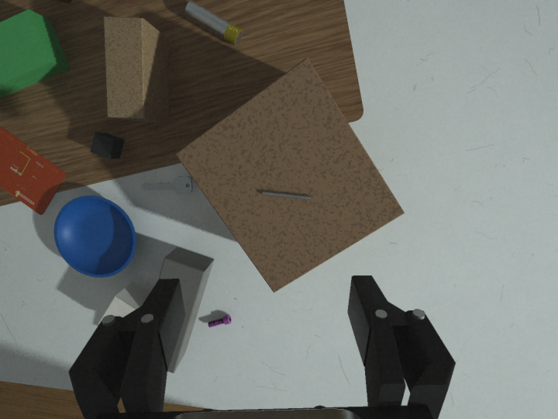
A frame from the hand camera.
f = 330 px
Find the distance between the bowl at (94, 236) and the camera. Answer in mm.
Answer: 337
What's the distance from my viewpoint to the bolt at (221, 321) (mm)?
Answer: 343
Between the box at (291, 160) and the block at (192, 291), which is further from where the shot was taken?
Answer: block
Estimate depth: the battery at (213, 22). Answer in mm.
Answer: 281
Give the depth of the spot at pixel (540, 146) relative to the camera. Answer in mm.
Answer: 298
